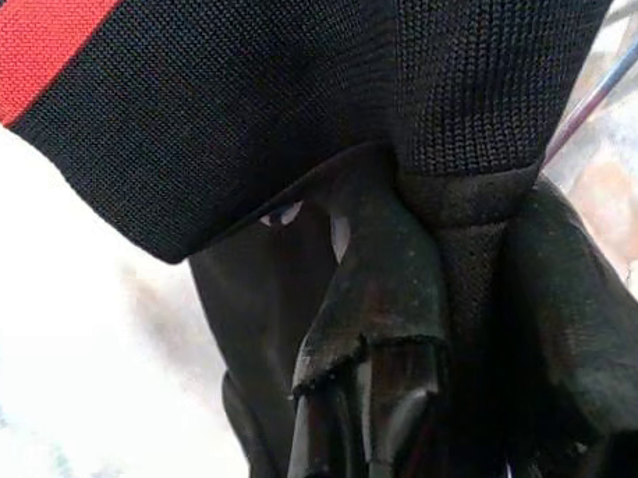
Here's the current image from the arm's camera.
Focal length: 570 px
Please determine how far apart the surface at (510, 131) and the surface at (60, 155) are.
0.072 m
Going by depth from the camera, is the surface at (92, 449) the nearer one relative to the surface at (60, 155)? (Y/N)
N
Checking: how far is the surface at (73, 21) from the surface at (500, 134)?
0.066 m
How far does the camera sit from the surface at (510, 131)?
0.064 m
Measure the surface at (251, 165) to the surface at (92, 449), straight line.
0.663 m
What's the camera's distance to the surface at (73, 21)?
0.087 m
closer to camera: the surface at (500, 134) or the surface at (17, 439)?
the surface at (500, 134)
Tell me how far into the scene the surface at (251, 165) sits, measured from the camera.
0.100 m
